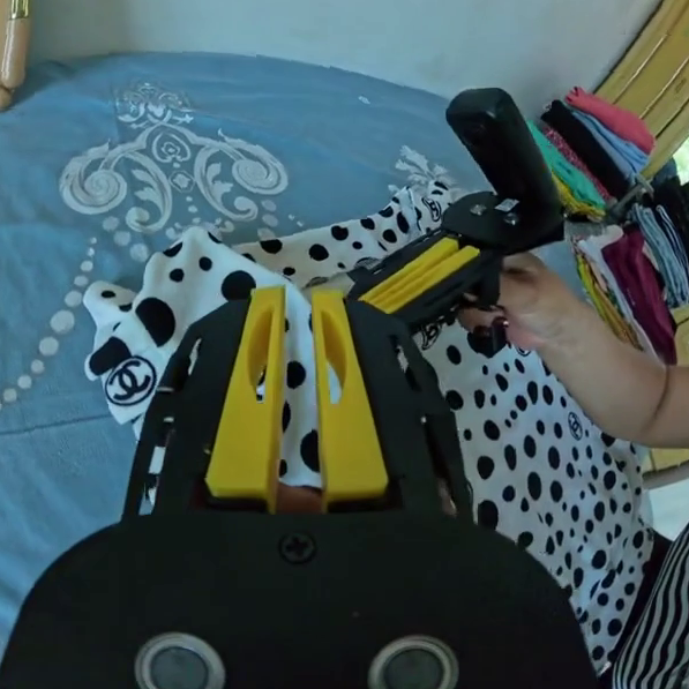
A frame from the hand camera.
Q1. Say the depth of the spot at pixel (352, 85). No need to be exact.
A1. 0.61 metres

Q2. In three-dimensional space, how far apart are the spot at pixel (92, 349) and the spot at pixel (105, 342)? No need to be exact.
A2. 0.04 metres

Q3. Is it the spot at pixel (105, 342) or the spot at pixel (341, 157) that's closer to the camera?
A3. the spot at pixel (105, 342)

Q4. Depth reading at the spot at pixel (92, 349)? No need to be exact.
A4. 0.22 metres

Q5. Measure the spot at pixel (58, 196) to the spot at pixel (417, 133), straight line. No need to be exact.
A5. 0.71 metres

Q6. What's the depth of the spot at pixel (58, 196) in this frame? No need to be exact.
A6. 0.24 metres

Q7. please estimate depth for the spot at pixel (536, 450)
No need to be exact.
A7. 0.40 metres

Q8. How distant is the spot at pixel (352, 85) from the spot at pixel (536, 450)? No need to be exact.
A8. 0.82 metres

